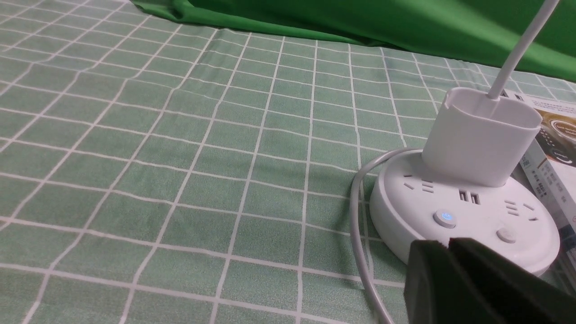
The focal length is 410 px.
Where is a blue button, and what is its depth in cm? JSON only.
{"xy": [445, 216], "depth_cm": 28.4}
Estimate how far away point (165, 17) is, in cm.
60.5
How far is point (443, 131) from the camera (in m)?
0.313
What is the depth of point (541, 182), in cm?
35.1
